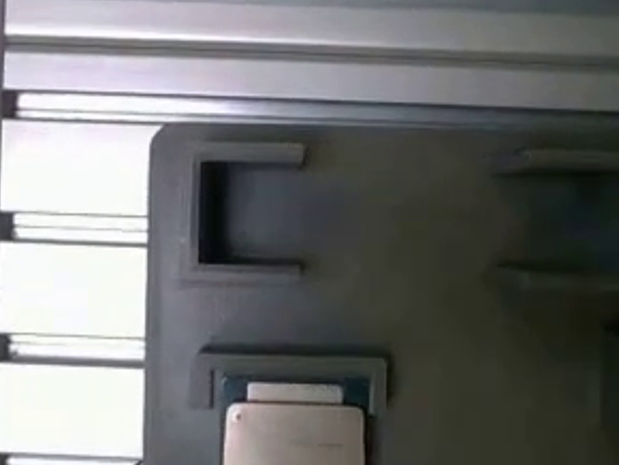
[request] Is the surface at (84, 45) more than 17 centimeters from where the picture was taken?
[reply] Yes.
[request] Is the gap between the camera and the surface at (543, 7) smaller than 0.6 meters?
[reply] Yes.
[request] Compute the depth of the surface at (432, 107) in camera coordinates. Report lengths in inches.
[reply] The surface at (432, 107) sits about 10.9 inches away.
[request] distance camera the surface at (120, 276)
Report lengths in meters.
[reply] Estimated at 0.271 meters.
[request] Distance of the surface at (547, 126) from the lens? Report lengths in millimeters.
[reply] I'd estimate 277 millimeters.
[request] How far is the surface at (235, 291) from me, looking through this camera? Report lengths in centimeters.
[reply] That's 26.5 centimeters.
